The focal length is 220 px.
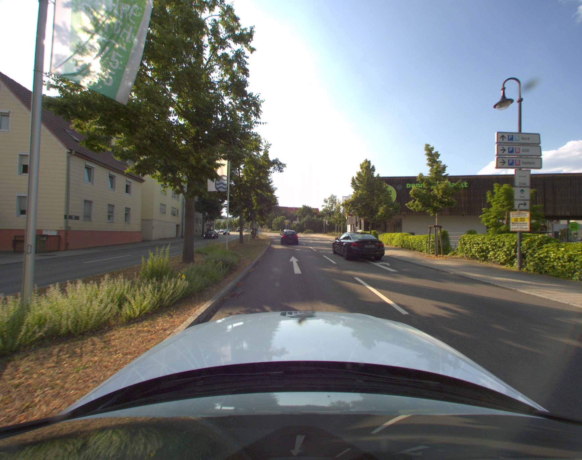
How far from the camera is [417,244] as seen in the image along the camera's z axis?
13900 millimetres

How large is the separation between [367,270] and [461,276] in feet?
9.53

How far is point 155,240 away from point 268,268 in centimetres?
2590

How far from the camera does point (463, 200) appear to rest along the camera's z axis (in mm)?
29710

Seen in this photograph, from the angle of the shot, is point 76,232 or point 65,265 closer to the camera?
point 65,265

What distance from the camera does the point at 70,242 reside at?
50.9 ft

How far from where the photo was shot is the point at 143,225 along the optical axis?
89.0 feet

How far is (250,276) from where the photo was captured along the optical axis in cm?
727

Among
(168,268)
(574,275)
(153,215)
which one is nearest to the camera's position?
(168,268)

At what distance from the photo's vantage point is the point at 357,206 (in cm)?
2430

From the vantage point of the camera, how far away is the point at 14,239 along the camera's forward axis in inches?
577

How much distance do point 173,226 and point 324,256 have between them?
98.7 ft

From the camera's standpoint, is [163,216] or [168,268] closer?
[168,268]

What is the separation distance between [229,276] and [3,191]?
64.5ft

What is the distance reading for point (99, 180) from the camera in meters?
18.3

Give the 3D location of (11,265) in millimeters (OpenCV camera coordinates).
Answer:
(-13205, 1683, 10133)

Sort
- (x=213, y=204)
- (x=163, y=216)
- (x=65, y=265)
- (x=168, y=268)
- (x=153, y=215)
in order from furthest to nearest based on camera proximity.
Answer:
(x=213, y=204) > (x=163, y=216) > (x=153, y=215) > (x=65, y=265) > (x=168, y=268)

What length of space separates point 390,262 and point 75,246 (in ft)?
70.3

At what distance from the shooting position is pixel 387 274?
7266 mm

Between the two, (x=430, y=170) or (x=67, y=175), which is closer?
(x=430, y=170)

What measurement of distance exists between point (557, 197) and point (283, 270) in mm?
40056

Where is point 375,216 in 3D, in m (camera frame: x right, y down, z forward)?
(7.84, -1.18, 21.33)

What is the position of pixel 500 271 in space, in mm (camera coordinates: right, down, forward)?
(6966, 1441, 7369)
